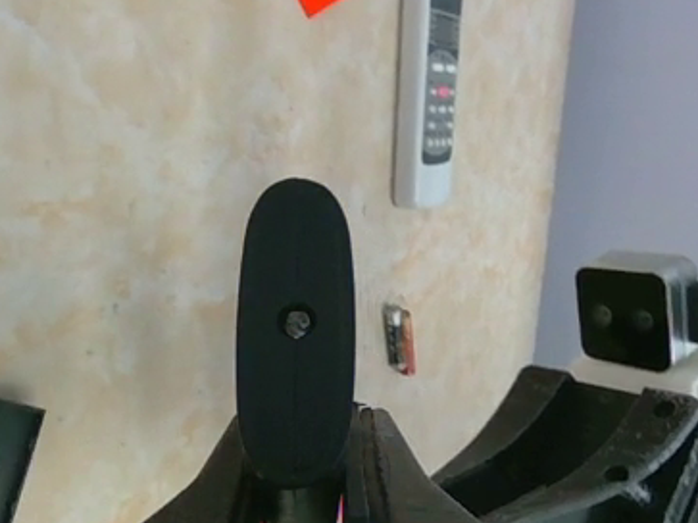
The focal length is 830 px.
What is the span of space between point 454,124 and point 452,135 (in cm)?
4.9

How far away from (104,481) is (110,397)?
3.3 centimetres

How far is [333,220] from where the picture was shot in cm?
10.4

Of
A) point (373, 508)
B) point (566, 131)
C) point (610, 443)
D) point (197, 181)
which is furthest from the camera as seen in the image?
point (566, 131)

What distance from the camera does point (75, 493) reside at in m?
0.296

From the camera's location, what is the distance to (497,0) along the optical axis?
0.606 m

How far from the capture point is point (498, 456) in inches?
11.40

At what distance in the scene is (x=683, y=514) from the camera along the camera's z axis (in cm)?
28.1

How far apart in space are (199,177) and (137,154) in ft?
0.123

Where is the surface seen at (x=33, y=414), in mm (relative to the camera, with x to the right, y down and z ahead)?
(-105, 51, 268)

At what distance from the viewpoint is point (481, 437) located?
303 mm

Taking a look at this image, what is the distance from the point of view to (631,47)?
0.813 meters

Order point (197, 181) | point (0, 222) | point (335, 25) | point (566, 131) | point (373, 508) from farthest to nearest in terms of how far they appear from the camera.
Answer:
point (566, 131) > point (335, 25) > point (197, 181) > point (0, 222) > point (373, 508)

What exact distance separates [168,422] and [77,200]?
4.11 inches

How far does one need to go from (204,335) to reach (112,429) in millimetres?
62

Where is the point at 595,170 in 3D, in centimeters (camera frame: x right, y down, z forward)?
(24.1, -8.8, 83.3)

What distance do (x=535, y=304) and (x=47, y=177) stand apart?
595mm

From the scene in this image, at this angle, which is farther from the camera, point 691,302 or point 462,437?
point 462,437

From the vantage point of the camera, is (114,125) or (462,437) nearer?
(114,125)

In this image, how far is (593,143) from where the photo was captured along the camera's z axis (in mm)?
832

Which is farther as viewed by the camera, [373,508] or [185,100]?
[185,100]

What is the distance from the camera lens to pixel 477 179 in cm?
62.0

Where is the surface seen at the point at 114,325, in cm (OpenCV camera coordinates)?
(-8.7, 2.4, 30.5)
